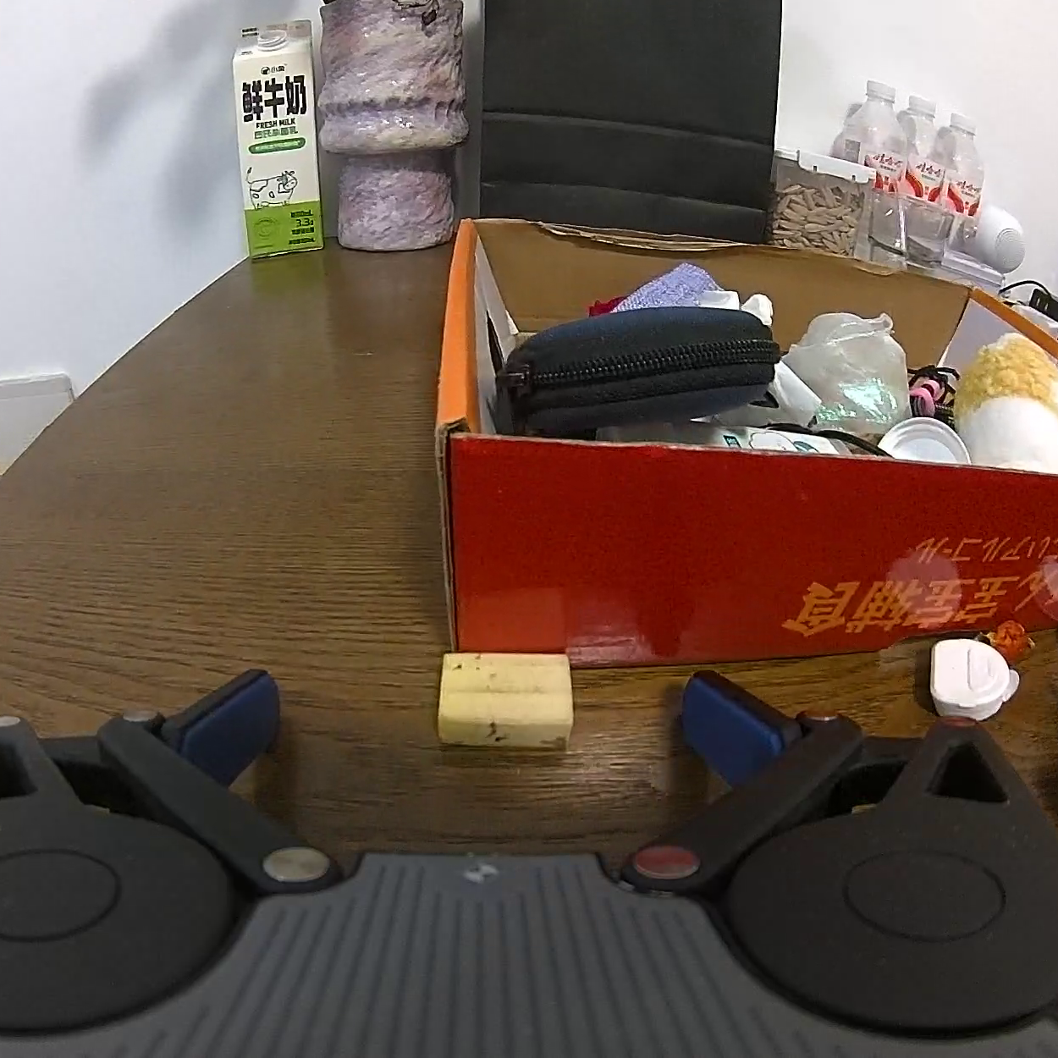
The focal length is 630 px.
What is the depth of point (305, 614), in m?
0.19
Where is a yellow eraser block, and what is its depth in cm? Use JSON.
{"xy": [514, 700], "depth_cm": 14.6}
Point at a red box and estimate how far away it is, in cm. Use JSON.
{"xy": [589, 551], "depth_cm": 13.6}
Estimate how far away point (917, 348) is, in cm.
33.1
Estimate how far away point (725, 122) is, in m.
0.44
